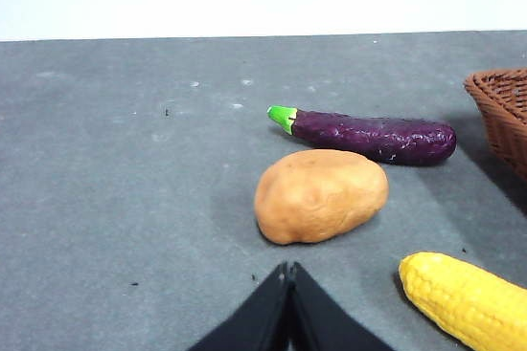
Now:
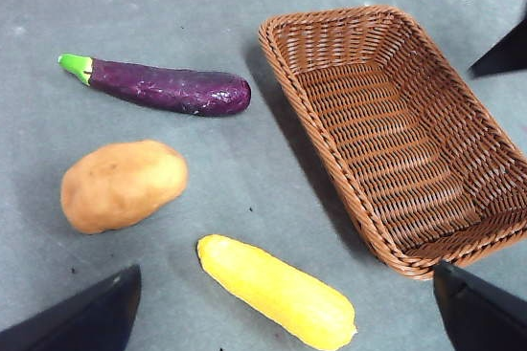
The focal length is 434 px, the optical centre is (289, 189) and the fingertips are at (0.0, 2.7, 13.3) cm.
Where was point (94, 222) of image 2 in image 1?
[285, 217]
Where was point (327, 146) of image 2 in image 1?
out of view
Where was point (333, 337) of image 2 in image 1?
out of view
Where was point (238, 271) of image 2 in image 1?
[460, 288]
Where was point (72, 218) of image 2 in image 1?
[263, 215]
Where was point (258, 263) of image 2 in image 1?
[490, 282]
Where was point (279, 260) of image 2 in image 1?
[520, 288]
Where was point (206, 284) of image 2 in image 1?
[409, 320]
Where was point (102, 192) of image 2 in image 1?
[298, 182]
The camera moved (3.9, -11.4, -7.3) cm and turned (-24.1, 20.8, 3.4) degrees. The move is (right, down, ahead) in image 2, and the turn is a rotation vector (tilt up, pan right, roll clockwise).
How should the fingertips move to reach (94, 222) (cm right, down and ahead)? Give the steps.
Same point in image 1: (285, 217)
Lens distortion: small
Corrected for the turn = (285, 217) rotated by (24.1, -20.8, -3.4) degrees = (107, 26)
Disparity in y = 26 − 222 = -196 px
Pixels from centre = 26 − 189 = -163 px
Depth = (focal length × move down − pixels from centre × move ahead) ÷ disparity = (434 × (-11.4) − (-163) × (-7.3)) ÷ (-196) = (-4947.6 − 1189.9) ÷ (-196) = -6137.5 ÷ (-196) = 31.3 cm
Right of the camera ≈ -13.9 cm
Down from the camera ≈ 2.4 cm
From the fingertips = (right, down, depth) − fingertips = (-13.9, 2.4, 31.3) − (0.0, 2.7, 13.3) = (-13.9, -0.3, 18.0) cm
Between the fingers? no
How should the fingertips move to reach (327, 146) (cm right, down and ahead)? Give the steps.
Same point in image 1: out of view, so can't triangulate
Depth ≈ 37.0 cm
Right of the camera = (x − centre x) × depth ÷ focal length = (327 − 289) × 37.0 ÷ 434 = 3.2 cm
Down from the camera = (y − centre y) × depth ÷ focal length = (146 − 189) × 37.0 ÷ 434 = -3.7 cm
From the fingertips = (right, down, depth) − fingertips = (3.2, -3.7, 37.0) − (0.0, 2.7, 13.3) = (3.2, -6.4, 23.7) cm
Between the fingers? no
